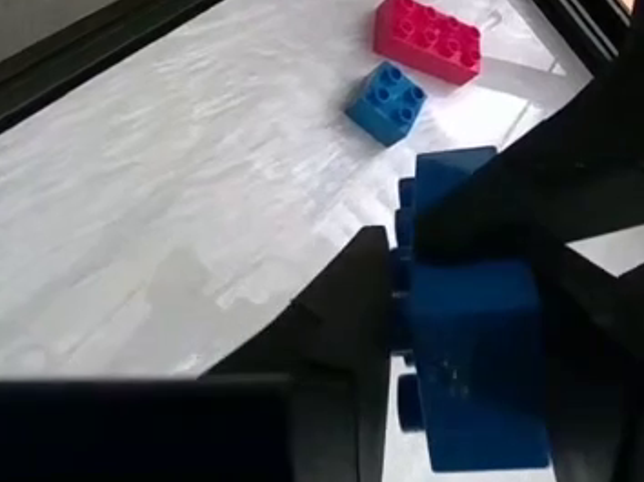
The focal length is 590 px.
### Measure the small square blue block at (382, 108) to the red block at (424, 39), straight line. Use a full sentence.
In the real scene, the small square blue block at (382, 108) and the red block at (424, 39) are separated by 2.1 in, point to point.

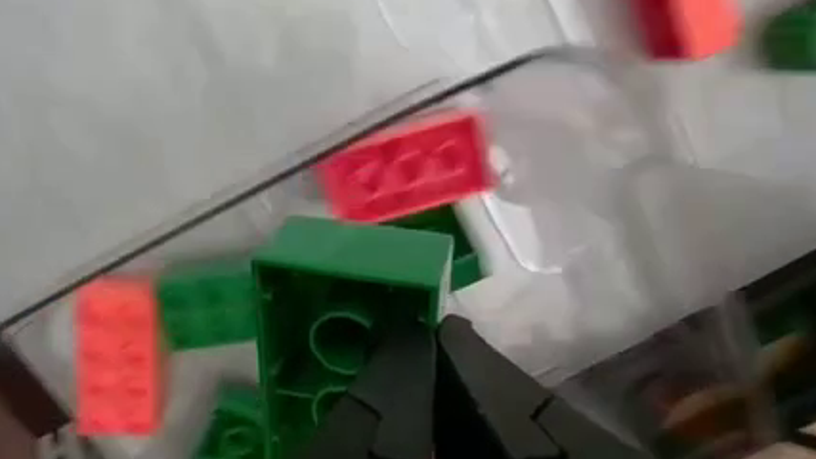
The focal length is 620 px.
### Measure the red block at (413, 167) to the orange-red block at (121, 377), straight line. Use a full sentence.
In the real scene, the red block at (413, 167) and the orange-red block at (121, 377) are separated by 5.9 in, point to point.

